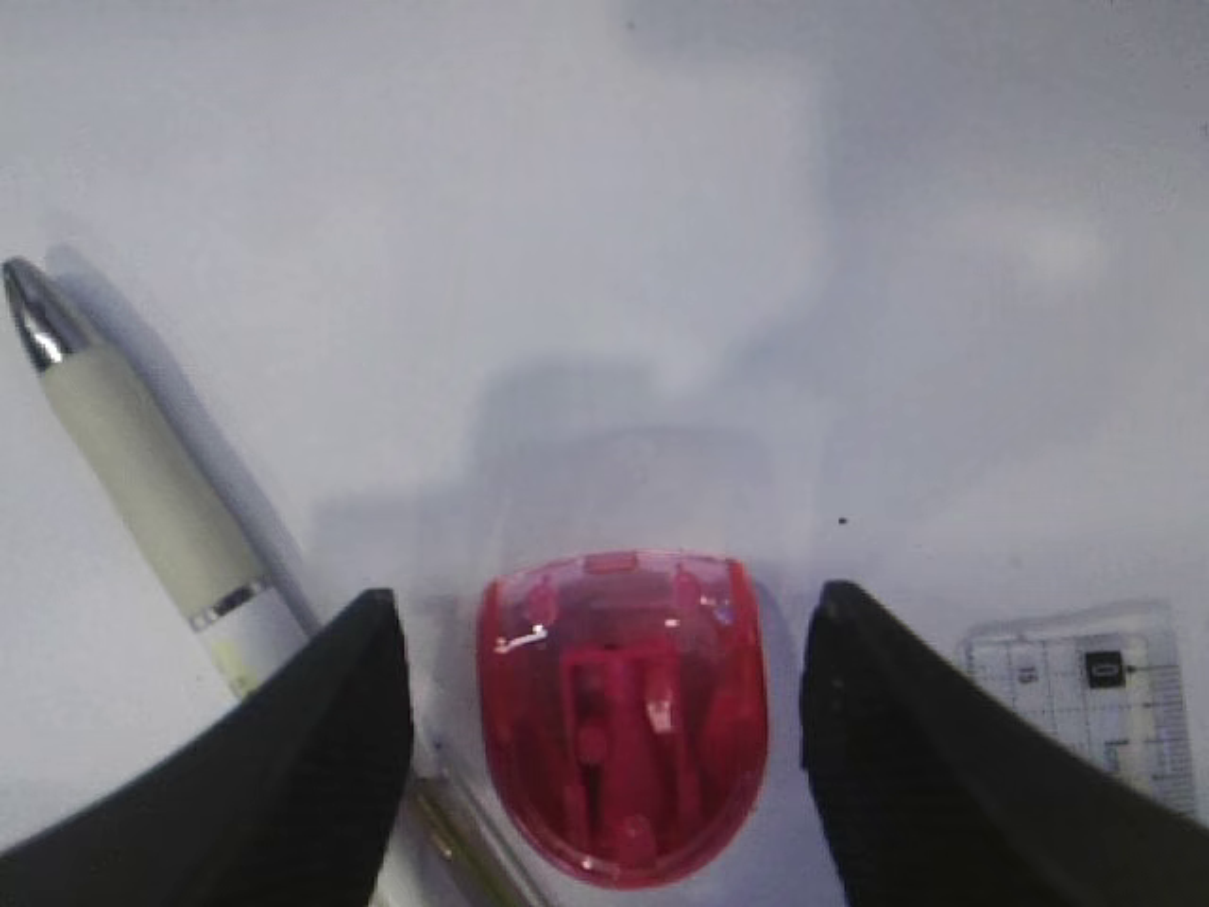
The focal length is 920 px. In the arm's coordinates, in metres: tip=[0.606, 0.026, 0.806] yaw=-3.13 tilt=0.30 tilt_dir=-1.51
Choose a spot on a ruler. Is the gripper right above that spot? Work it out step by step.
Ruler: pixel (1079, 696)
Going straight down, the gripper lands at: (598, 612)
Error right in the image ≈ 0.069 m
Error up in the image ≈ -0.016 m
Image right, in the arm's axes = (cos(yaw), sin(yaw)) = (cos(-3.13), sin(-3.13)) = (-1.000, -0.012)
Image up, in the arm's axes = (-sin(yaw), cos(yaw)) = (0.012, -1.000)
Move = error right · image right + error up · image up = 0.069 · (-1.000, -0.012) + (-0.016) · (0.012, -1.000) = (-0.069, 0.015) m
Goal = tip + move = (0.606, 0.026) + (-0.069, 0.015) = (0.537, 0.041) m
Distance to move = √((-0.069)² + 0.015²) = 0.071 m
Lined up (within 0.02 m)? 0.071 ≥ 0.02, so no
